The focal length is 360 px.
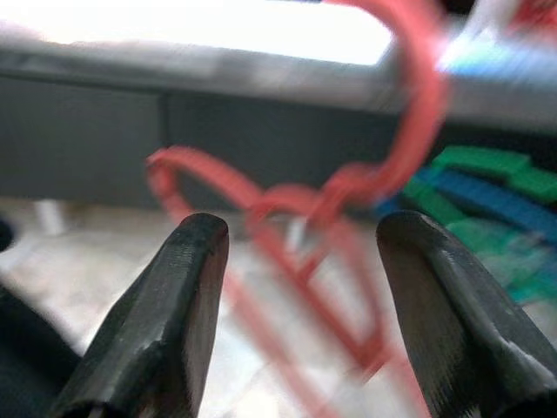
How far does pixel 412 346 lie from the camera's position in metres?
0.079

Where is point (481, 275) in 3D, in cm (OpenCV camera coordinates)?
(3.8, 1.2, 6.6)

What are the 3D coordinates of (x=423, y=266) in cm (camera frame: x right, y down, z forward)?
(2.9, 1.1, 7.3)

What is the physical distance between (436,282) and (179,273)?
0.048 meters

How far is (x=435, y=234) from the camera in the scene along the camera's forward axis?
0.079m

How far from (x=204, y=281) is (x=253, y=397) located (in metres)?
0.823

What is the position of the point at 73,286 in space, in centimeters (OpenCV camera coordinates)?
(-53.0, 19.2, 90.6)

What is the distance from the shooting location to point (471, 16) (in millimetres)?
919

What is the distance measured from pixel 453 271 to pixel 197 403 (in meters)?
0.056

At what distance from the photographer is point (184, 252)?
0.071 metres

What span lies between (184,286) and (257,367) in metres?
0.852

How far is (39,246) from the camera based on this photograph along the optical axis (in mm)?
988

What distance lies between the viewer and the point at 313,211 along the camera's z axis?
146mm

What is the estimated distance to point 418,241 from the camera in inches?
3.07

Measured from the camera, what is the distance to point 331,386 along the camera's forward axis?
31.97 inches

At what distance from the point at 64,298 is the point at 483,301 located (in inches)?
40.06

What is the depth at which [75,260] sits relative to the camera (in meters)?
0.968
